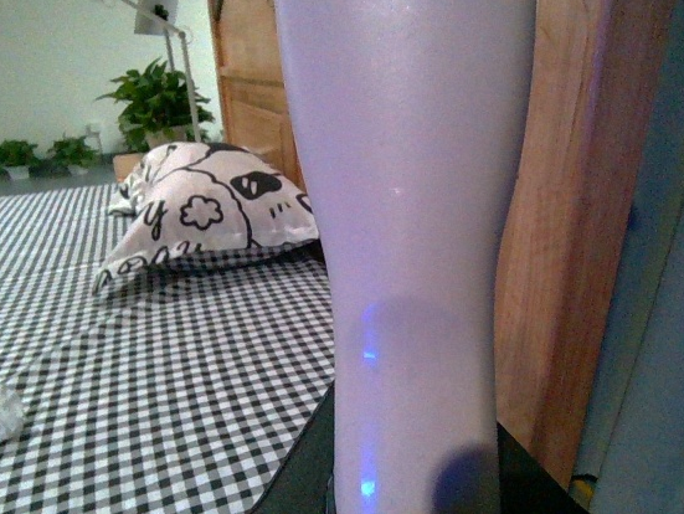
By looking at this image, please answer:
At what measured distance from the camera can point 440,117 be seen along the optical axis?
70 mm

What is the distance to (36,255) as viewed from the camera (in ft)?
3.17

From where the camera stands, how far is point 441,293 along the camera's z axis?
68mm

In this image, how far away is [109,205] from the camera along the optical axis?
113.6 cm

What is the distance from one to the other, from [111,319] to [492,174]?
2.462 ft

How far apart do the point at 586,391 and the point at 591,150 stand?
0.26m

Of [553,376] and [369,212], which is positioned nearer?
[369,212]

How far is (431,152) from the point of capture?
0.229 feet

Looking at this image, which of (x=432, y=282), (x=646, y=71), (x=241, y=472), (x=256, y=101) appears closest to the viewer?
(x=432, y=282)

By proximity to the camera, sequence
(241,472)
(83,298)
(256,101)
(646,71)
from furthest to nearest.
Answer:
(256,101) > (83,298) > (241,472) > (646,71)

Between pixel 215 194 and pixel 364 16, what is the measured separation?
78.2 cm

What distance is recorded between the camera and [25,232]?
107.6 cm

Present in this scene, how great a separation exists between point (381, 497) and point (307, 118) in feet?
0.19

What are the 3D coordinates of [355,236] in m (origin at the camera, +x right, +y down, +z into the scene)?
(0.002, -0.003, 0.073)

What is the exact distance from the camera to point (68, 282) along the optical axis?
84.6 centimetres

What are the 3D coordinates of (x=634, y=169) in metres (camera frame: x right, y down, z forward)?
(0.236, -0.071, 0.395)

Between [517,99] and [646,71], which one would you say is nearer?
[517,99]

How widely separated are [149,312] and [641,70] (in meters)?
0.67

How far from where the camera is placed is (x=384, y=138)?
71 mm

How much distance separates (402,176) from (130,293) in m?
0.81

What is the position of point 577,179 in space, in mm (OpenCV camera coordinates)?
(176, -58, 367)

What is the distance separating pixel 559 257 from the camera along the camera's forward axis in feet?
1.29
